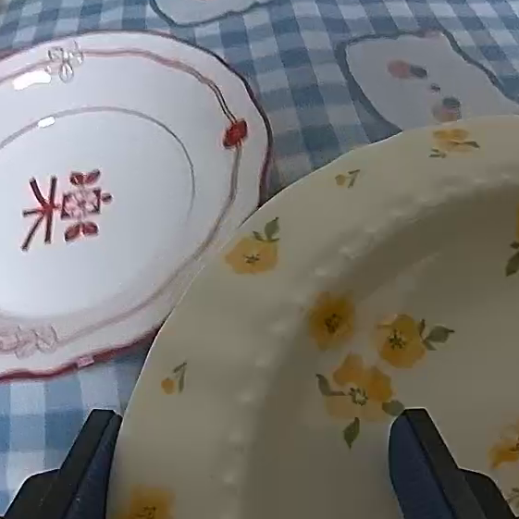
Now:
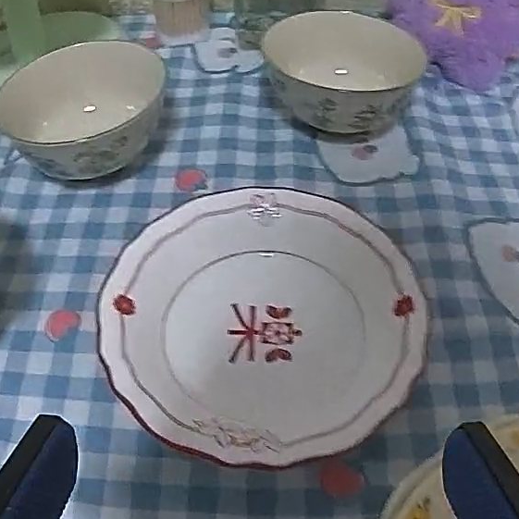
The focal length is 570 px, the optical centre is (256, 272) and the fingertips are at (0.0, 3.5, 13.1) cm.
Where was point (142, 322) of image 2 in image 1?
out of view
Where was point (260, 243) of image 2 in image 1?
[63, 103]
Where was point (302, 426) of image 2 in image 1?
[93, 313]
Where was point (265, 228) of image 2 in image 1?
[68, 83]
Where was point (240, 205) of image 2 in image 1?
[35, 64]
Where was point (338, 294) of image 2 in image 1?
[157, 141]
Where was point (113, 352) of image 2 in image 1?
out of view
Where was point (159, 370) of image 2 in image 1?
out of view
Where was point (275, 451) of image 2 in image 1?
[45, 351]
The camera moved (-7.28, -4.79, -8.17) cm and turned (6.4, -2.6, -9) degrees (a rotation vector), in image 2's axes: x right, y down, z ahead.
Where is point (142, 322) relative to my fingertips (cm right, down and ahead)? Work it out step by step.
In image 1: out of view, so can't triangulate
Depth by eye ≈ 30.9 cm
Right of the camera = (x - centre x) × depth / focal length = (142 - 256) × 30.9 / 570 = -6.2 cm
Down from the camera = (y - centre y) × depth / focal length = (322 - 272) × 30.9 / 570 = 2.7 cm
From the fingertips = (right, down, depth) - fingertips = (-6.2, 2.7, 30.9) - (0.0, 3.5, 13.1) = (-6.2, -0.8, 17.8) cm
Would closing now pinch that exact spot? no
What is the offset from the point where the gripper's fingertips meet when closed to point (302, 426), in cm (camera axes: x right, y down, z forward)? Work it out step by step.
In image 1: (93, 313)
Lens distortion: small
With the camera's turn undone = (93, 313) rotated by (-6.4, 2.6, 9) degrees = (109, 352)
Shift in x = 109 - 302 = -193 px
Pixels from centre = 109 - 256 = -147 px
Depth = (focal length × move right - pixels from centre × move ahead) / shift = (570 × (-7.28) - (-147) × (-8.17)) / (-193) = (-4149.6 - 1200.99) / (-193) = -5350.59 / (-193) = 27.7 cm
Right of the camera ≈ 2.3 cm
Down from the camera ≈ 7.7 cm
From the fingertips = (right, down, depth) - fingertips = (2.3, 7.7, 27.7) - (0.0, 3.5, 13.1) = (2.3, 4.2, 14.6) cm
Would closing now pinch that exact spot? no
